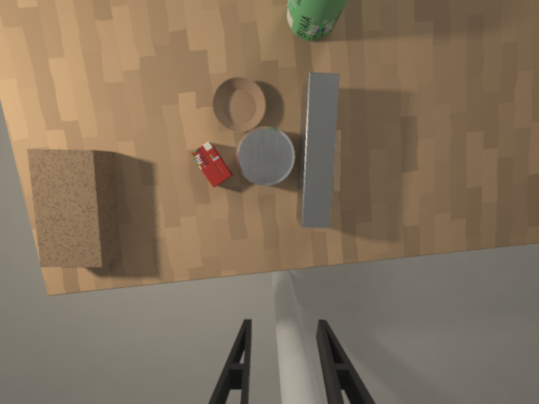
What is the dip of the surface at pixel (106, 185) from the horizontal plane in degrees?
90
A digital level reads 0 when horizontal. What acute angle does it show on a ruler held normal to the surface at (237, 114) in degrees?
90
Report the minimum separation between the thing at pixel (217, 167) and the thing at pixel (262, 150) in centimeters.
1.5
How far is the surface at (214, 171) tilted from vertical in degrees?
90
